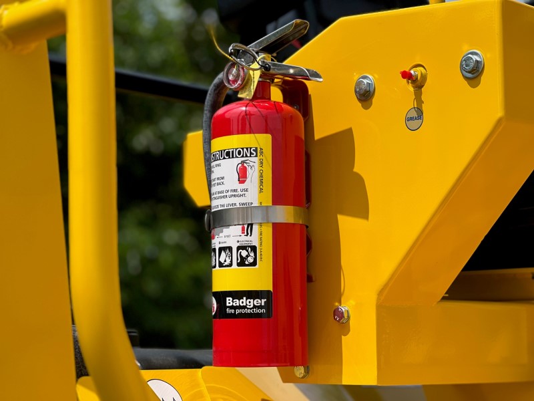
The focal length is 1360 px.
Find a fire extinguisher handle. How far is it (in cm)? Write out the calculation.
Pixel: (290, 71)
Endpoints: (263, 67), (322, 77)
Size in the image = sqrt((322 - 263)^2 + (77 - 67)^2) = 60 px
Physical size: about 6.9 cm
Distance from the camera = focal length * physical size / size in the image = 1360 * 6.9 / 60 = 156.4 cm
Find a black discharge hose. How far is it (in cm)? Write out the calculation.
Pixel: (206, 121)
Endpoints: (210, 196), (217, 75)
Size in the image = sqrt((217 - 210)^2 + (196 - 75)^2) = 121 px
Physical size: about 14.8 cm
Distance from the camera = focal length * physical size / size in the image = 1360 * 14.8 / 121 = 166.3 cm
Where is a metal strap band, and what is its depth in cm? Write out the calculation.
Pixel: (257, 215)
Endpoints: (209, 218), (307, 213)
Size in the image = sqrt((307 - 209)^2 + (218 - 213)^2) = 98 px
Physical size: about 11.1 cm
Distance from the camera = focal length * physical size / size in the image = 1360 * 11.1 / 98 = 154.0 cm
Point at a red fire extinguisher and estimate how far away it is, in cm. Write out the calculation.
Pixel: (266, 218)
Endpoints: (258, 365), (272, 34)
Size in the image = sqrt((272 - 258)^2 + (365 - 34)^2) = 331 px
Physical size: about 37.3 cm
Distance from the camera = focal length * physical size / size in the image = 1360 * 37.3 / 331 = 153.3 cm
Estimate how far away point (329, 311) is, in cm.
155.5
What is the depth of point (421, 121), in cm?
149.1
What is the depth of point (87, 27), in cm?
114.8
